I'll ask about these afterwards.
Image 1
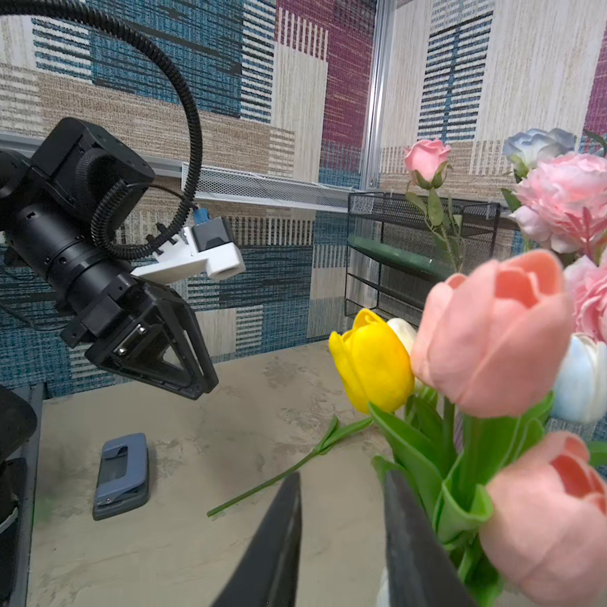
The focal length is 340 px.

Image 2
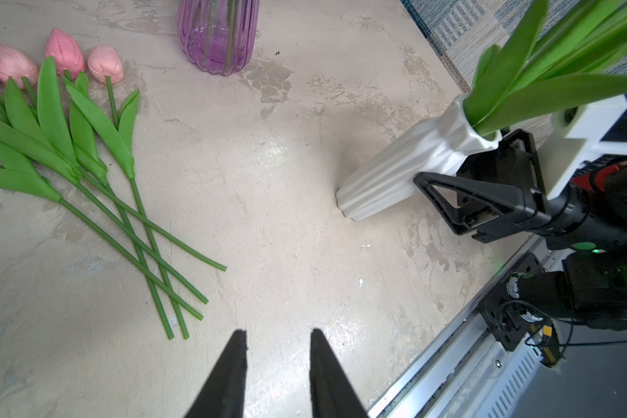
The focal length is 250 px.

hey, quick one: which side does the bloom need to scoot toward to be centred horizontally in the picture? right
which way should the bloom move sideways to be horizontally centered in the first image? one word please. left
